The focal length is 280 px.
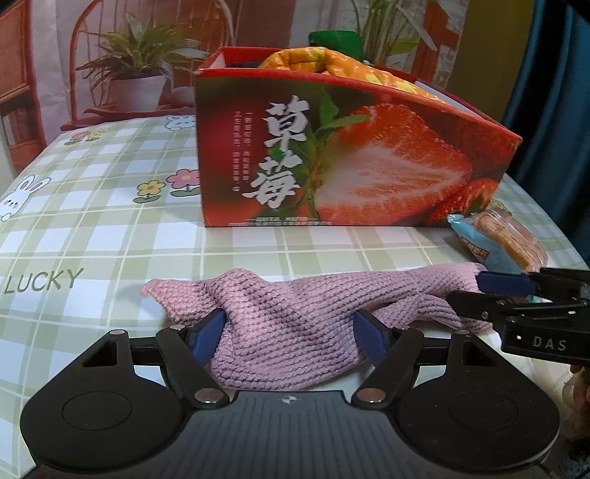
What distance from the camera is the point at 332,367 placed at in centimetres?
13.7

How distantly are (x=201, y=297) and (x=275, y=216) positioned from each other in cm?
10.1

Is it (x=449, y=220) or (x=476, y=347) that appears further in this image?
(x=449, y=220)

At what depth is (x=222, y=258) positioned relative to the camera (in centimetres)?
20.3

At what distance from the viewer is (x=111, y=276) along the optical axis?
0.572 feet

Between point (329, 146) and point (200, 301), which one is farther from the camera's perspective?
point (329, 146)

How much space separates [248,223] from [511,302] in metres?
0.204

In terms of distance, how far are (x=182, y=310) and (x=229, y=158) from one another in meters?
0.105

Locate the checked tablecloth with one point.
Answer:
(92, 221)

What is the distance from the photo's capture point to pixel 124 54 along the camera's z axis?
0.400 meters

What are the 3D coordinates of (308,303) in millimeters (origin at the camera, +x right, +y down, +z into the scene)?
(10, 29, 144)

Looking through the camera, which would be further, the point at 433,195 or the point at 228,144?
the point at 433,195

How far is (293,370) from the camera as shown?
134 millimetres

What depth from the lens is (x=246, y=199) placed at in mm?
208

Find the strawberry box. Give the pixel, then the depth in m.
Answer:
[368,165], 0.200 m

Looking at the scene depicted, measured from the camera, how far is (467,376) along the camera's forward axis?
59 mm

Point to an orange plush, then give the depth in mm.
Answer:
(317,60), 186 mm

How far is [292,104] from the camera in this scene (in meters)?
0.158

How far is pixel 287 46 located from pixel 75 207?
1.596ft

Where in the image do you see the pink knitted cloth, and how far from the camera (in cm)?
(295,306), 14.2 cm

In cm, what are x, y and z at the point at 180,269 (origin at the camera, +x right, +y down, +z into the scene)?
(-8.0, 1.5, 19.0)
